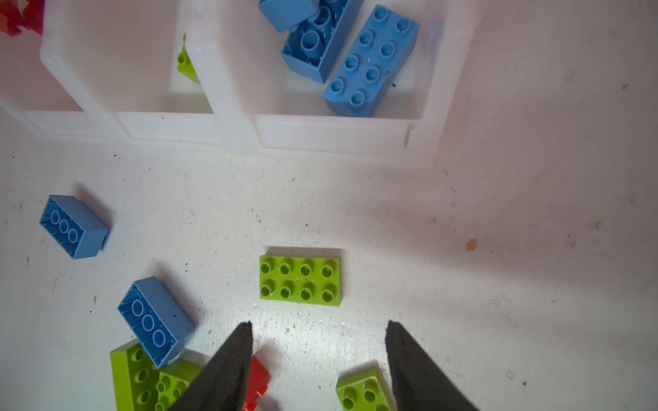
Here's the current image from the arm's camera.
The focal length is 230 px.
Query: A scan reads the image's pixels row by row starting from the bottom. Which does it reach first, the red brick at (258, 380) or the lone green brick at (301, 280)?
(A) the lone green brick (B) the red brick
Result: B
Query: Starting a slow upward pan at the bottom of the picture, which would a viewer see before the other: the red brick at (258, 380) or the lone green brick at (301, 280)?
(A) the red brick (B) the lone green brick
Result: A
